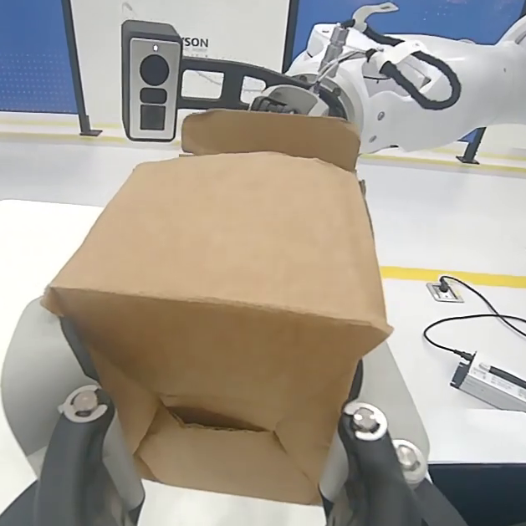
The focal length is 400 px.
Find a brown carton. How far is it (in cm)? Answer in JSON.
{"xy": [221, 294], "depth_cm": 8.5}
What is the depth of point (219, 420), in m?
0.11
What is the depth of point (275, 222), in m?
0.10
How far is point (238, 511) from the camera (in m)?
0.31
